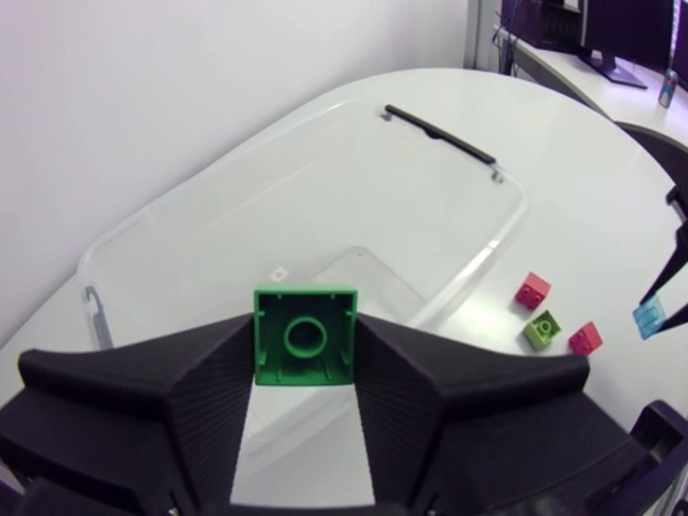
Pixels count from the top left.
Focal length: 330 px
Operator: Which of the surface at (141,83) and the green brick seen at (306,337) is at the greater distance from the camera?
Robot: The surface at (141,83)
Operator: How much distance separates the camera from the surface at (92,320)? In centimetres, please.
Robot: 15.8 cm
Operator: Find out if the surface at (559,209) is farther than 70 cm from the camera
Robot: No
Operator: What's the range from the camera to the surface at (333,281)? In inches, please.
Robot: 14.3 in
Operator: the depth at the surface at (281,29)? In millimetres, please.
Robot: 480 mm
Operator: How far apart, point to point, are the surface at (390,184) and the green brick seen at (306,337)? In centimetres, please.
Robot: 22.4 cm
